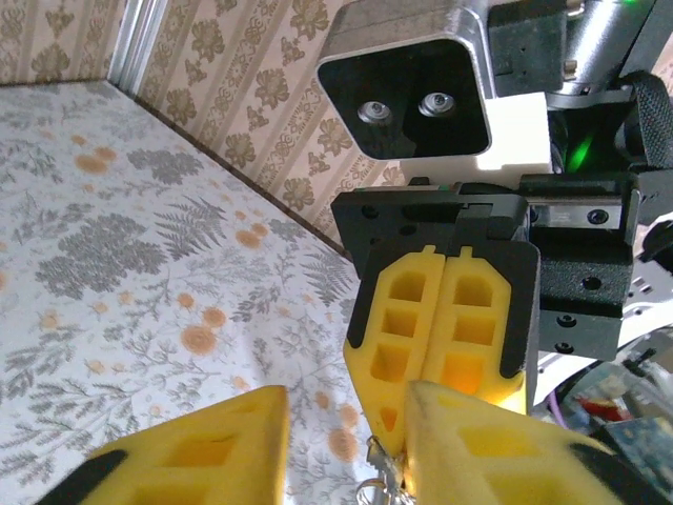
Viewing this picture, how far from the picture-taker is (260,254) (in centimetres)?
63.2

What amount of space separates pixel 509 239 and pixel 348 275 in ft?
2.01

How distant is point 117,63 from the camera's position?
750mm

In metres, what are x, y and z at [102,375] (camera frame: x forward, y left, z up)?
(0.374, 0.219, -0.112)

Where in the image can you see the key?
(382,472)

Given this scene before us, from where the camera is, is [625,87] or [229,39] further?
[229,39]

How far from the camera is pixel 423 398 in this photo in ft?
0.27

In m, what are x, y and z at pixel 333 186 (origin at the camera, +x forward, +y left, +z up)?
(0.773, 0.012, 0.125)

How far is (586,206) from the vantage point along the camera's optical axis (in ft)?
0.42

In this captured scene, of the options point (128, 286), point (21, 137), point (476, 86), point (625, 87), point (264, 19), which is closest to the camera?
point (476, 86)

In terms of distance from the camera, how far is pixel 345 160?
74.4 cm

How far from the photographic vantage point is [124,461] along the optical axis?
6.3 centimetres

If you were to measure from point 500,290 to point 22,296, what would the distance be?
440mm

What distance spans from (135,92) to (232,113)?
21.0 cm

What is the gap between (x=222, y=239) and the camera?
609mm

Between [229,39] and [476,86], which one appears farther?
[229,39]

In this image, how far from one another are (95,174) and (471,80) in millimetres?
587

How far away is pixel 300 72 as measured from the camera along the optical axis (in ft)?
2.30
